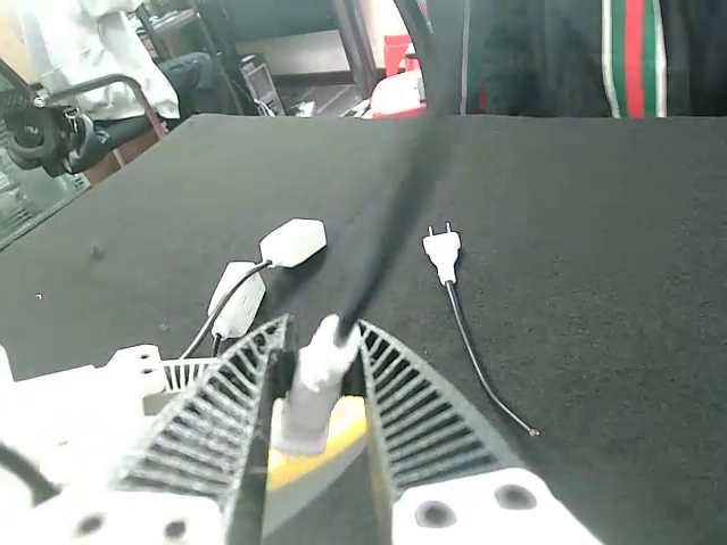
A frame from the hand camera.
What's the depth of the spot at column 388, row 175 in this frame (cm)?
45.0
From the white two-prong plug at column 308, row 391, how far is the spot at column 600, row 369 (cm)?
18.8
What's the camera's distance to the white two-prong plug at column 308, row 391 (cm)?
11.4
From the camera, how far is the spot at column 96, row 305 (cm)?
43.3
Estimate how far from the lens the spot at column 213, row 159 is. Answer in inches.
23.5
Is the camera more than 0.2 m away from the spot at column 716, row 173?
Yes
